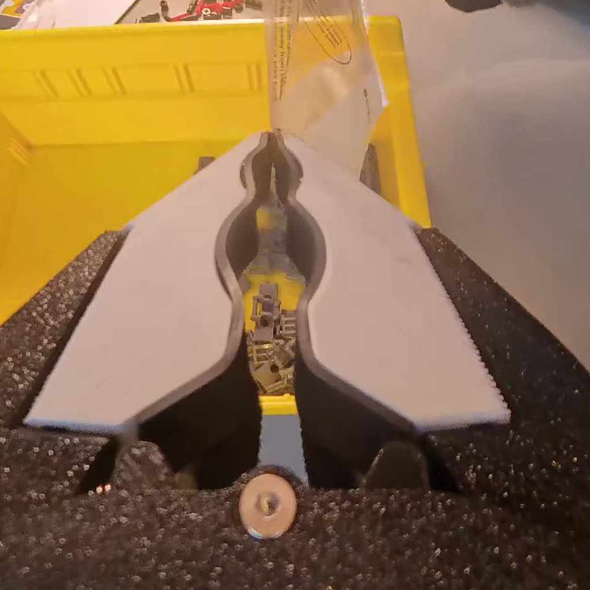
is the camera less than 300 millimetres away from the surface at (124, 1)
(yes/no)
no

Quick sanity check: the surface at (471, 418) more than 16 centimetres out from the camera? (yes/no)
no

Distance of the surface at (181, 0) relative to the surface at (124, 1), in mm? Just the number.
51

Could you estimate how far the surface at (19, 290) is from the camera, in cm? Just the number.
32.9

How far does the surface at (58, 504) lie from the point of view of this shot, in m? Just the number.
0.060

